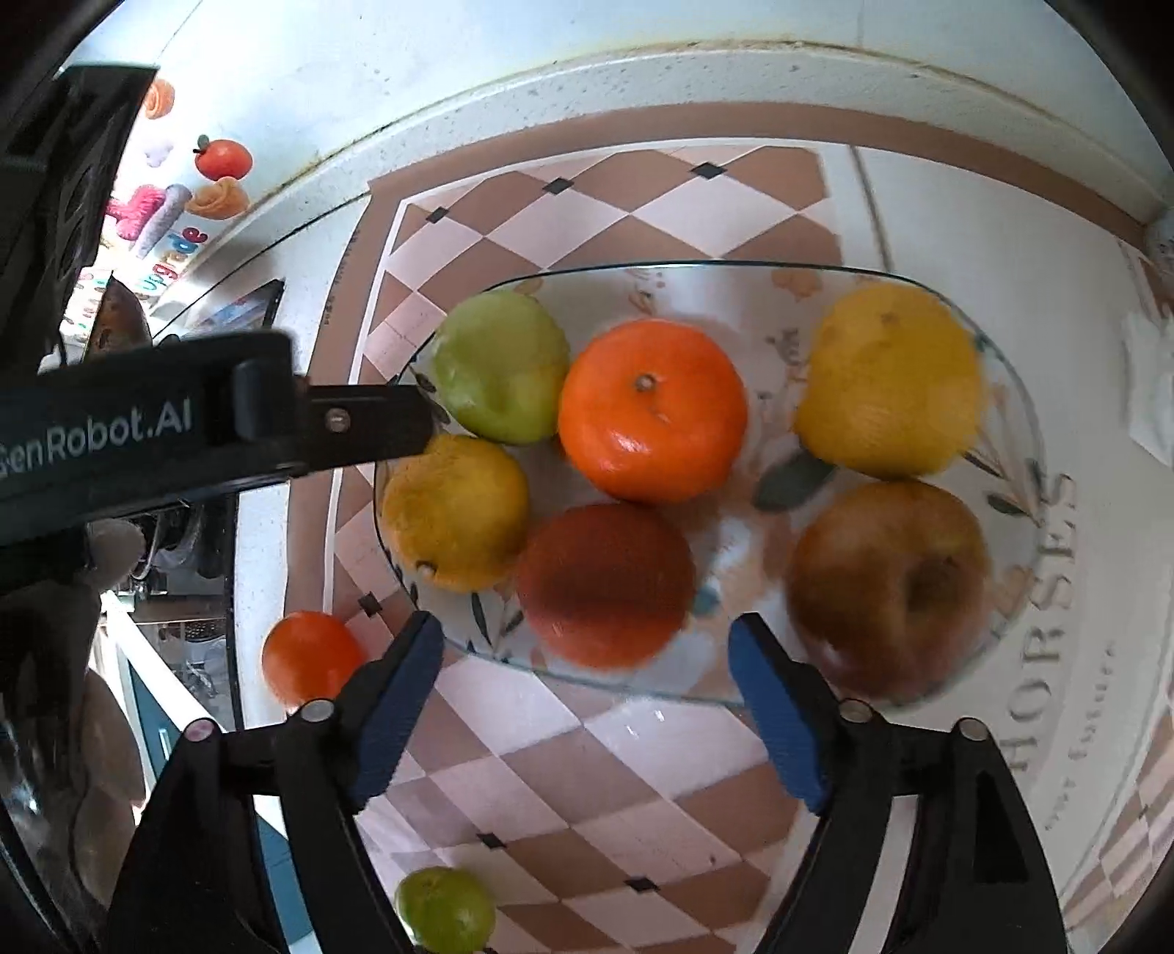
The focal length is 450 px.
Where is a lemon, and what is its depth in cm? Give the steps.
Pixel: (454, 514)
Endpoints: (423, 576), (490, 442)
Apparent size = sqrt((490 - 423)**2 + (576 - 442)**2) = 150 px
Real size ~ 5.0 cm
Distance = focal length * real size / apparent size = 450 * 5.0 / 150 = 15.0 cm
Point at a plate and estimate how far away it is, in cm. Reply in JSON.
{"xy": [760, 310], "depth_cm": 15.5}
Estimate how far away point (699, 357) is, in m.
0.13
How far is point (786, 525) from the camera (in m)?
0.16
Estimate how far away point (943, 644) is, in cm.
8.8
